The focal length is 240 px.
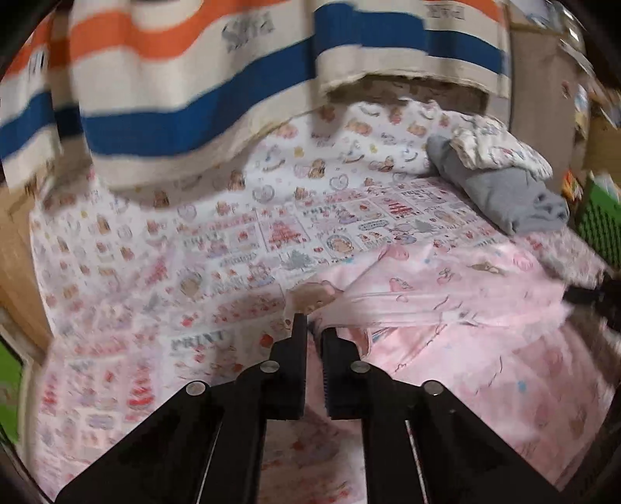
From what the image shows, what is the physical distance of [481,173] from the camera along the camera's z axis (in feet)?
0.95

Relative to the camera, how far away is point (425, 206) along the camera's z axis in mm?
332

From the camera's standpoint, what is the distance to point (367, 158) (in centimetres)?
37.0

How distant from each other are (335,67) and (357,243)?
8.11 inches

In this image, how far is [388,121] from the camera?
1.130 ft

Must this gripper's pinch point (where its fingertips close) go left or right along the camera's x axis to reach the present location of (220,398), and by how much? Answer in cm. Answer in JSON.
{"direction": "left", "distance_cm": 3.0}

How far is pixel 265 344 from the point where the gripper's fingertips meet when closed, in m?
0.07

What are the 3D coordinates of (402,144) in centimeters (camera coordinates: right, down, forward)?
(17.2, -21.1, 38.0)

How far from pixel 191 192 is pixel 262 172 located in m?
0.12

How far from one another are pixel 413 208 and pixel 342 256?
160 mm

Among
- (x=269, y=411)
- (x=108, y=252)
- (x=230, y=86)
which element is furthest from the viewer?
(x=108, y=252)

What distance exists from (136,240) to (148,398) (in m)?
0.29

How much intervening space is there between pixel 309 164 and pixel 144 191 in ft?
0.87

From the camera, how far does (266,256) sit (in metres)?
0.26

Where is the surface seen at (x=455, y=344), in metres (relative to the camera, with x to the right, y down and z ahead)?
(0.104, 0.061, 0.139)

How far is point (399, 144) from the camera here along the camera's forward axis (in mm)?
378

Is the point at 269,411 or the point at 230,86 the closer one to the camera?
the point at 269,411

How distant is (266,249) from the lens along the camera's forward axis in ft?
0.89

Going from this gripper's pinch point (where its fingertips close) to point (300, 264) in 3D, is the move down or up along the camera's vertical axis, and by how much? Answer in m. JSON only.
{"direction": "up", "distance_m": 0.029}

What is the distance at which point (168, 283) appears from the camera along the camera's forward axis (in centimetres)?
23.9

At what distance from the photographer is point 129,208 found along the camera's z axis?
0.30m

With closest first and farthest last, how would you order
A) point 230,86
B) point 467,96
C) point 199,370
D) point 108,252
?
1. point 199,370
2. point 230,86
3. point 108,252
4. point 467,96

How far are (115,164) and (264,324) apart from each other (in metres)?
0.27

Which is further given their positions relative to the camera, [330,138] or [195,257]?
[330,138]

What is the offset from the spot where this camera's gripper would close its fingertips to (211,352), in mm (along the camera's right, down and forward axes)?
(-79, 41, 41)

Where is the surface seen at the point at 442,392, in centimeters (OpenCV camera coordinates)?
(4.4, 4.5, 6.1)
